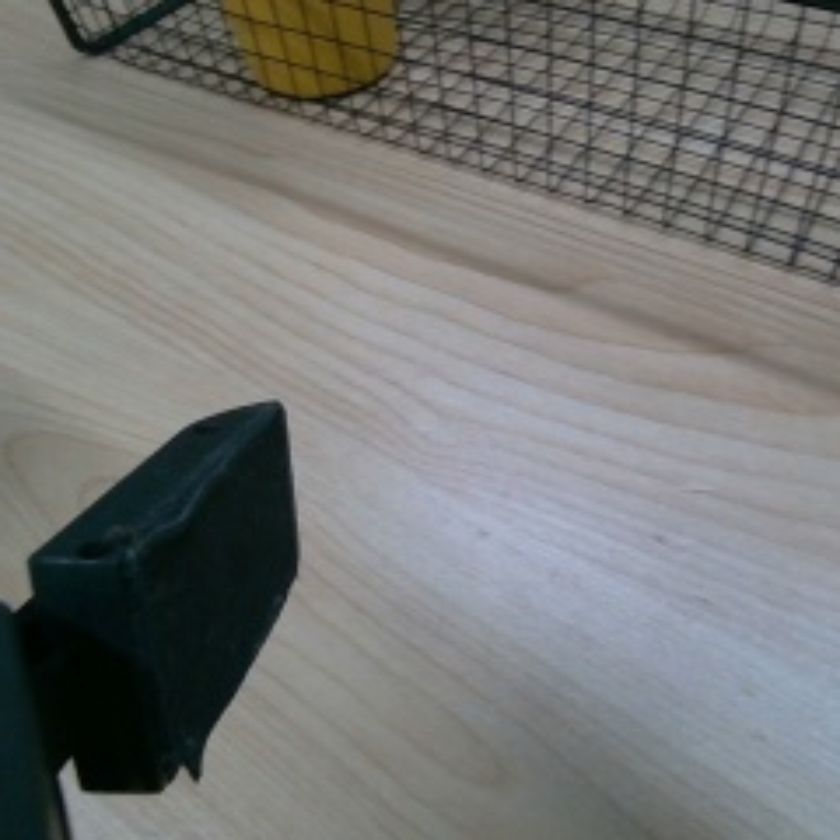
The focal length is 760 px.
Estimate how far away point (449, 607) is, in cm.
16.6
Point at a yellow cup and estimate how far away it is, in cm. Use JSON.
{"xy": [316, 43], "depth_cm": 27.5}
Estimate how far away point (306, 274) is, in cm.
23.3
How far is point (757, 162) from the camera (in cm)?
25.6
